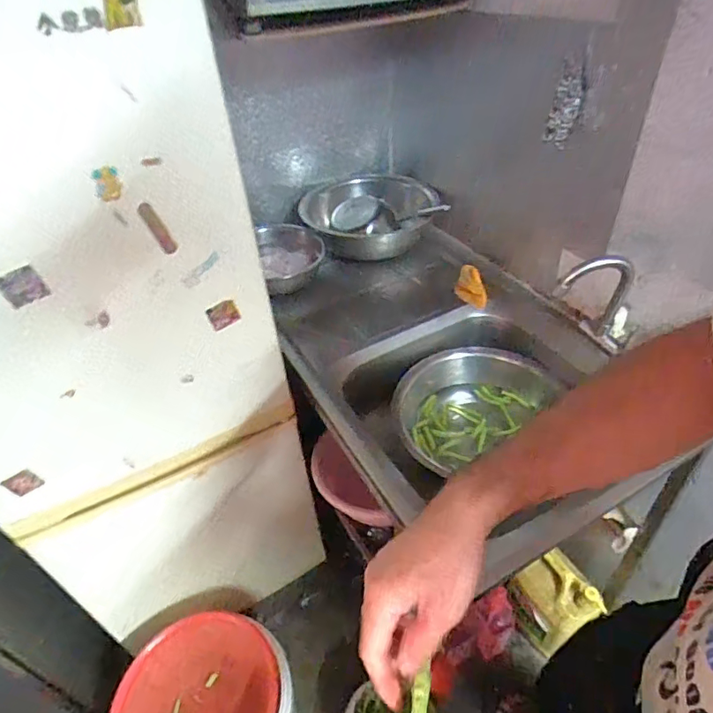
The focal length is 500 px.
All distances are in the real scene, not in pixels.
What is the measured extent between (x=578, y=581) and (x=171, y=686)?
2.999ft

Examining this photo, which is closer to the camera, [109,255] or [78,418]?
[109,255]

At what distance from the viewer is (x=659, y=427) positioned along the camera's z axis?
384mm

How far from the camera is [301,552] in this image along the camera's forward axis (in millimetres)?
1350

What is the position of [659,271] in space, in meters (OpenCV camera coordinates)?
(0.505, -0.142, 0.837)

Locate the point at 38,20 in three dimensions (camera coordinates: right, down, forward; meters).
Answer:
(-0.306, -0.323, 0.484)

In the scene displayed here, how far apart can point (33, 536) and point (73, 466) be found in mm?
168

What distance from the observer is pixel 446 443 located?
3.308 feet

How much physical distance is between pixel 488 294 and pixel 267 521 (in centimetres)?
79.1

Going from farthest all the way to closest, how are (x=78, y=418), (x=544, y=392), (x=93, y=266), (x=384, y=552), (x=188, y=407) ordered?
1. (x=544, y=392)
2. (x=188, y=407)
3. (x=78, y=418)
4. (x=93, y=266)
5. (x=384, y=552)

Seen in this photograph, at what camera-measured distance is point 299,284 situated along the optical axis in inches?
45.66

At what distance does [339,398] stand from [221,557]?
1.944 ft

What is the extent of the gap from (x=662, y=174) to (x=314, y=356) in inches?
27.11

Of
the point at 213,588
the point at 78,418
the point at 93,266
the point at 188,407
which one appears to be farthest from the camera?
the point at 213,588

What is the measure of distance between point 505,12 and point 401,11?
0.809 feet

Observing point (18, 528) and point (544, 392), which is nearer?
point (18, 528)

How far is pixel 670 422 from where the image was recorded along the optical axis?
383 mm

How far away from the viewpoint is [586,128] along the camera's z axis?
89.5 cm

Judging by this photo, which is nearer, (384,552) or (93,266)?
(384,552)

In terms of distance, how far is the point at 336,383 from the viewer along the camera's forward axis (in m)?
1.020

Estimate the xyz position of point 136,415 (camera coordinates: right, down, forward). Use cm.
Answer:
(-35.4, 9.4, 80.7)

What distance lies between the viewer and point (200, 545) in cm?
123.0

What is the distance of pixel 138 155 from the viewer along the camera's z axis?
598 millimetres
